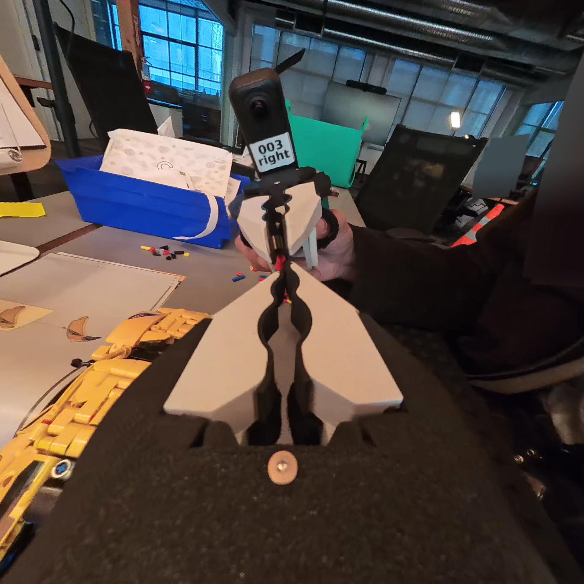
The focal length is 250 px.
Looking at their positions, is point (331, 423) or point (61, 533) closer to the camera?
point (61, 533)

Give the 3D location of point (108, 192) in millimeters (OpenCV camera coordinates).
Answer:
(-317, -172, 432)

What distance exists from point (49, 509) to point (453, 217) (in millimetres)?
4051

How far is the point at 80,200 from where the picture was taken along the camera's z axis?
446 millimetres

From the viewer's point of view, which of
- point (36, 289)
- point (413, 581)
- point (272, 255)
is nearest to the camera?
point (413, 581)

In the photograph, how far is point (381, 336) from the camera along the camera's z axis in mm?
87

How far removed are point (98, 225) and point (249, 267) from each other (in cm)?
30.1

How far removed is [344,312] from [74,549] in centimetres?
8.7

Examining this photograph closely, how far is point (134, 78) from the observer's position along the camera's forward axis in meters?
1.224

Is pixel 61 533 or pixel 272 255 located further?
pixel 272 255

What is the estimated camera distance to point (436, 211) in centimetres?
104.5

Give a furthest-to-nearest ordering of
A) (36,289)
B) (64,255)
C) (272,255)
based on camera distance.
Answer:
(64,255), (36,289), (272,255)

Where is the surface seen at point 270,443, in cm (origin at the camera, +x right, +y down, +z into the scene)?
(-1.8, 12.8, 21.2)

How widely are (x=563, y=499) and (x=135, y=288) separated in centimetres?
52.7

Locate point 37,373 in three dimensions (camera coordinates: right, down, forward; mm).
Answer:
(-198, 64, 194)

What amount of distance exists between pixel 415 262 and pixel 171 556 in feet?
1.170

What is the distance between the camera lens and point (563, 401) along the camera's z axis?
304 mm

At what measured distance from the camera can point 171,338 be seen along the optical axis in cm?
24.0

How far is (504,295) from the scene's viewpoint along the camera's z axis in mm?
324

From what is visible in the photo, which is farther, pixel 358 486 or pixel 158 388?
pixel 158 388

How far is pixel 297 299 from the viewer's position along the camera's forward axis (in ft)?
0.352

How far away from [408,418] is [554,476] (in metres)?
0.348

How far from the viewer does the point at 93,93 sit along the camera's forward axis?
3.212ft
